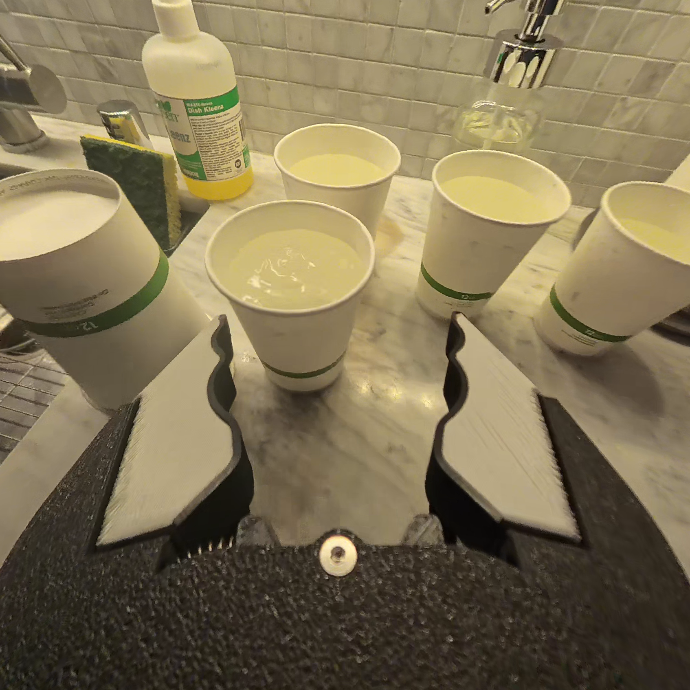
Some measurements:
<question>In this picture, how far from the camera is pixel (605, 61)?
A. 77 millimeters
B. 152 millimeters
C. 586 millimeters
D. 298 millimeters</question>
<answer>D. 298 millimeters</answer>
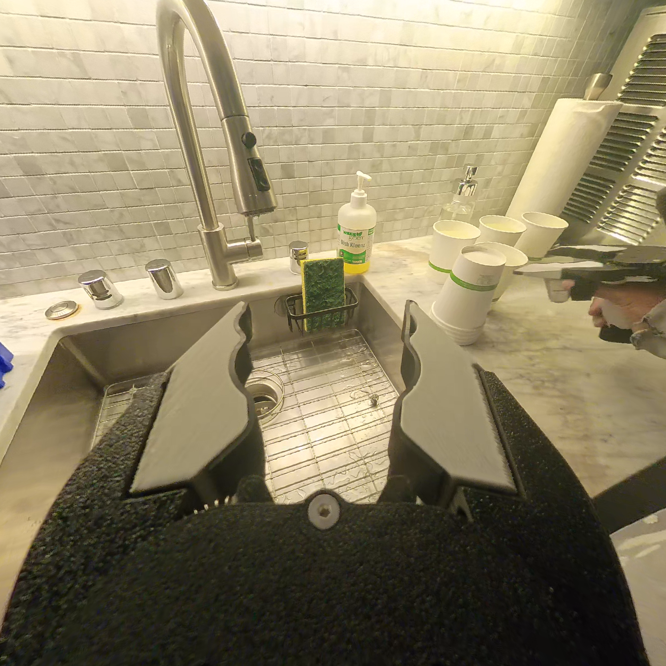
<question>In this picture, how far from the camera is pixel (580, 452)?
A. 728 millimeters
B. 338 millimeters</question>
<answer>B. 338 millimeters</answer>
